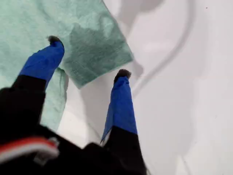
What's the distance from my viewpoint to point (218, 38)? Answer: It's about 20.1 cm away.
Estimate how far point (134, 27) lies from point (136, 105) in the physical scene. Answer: I'd say 10.5 cm.
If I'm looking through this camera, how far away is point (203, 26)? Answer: Roughly 20.0 cm from the viewpoint.
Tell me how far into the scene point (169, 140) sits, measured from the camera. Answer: I'd estimate 26.1 cm.
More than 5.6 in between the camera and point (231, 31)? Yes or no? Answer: yes
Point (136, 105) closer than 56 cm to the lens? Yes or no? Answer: yes
